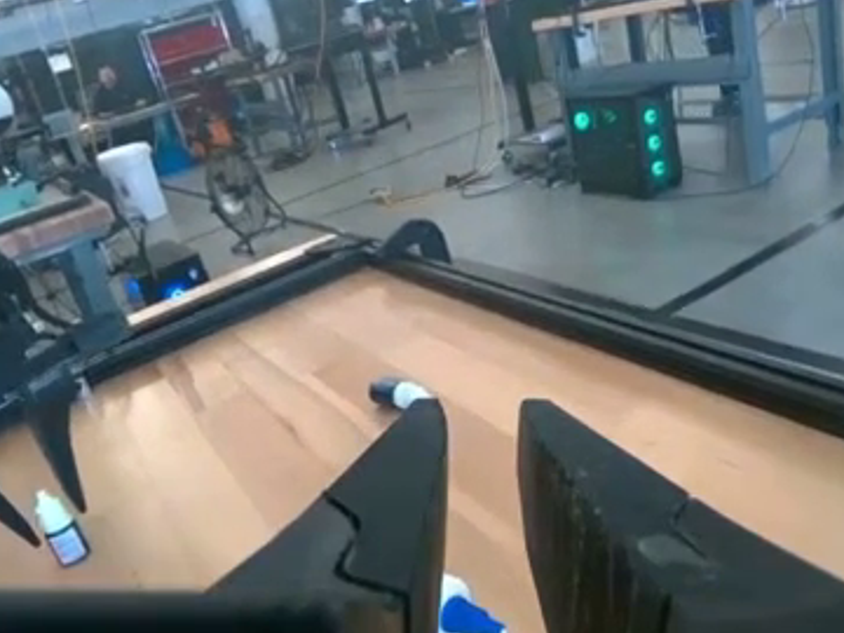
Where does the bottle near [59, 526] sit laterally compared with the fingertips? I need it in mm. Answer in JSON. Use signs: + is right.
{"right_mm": -218}
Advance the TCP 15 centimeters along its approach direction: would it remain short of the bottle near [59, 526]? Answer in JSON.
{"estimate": true}
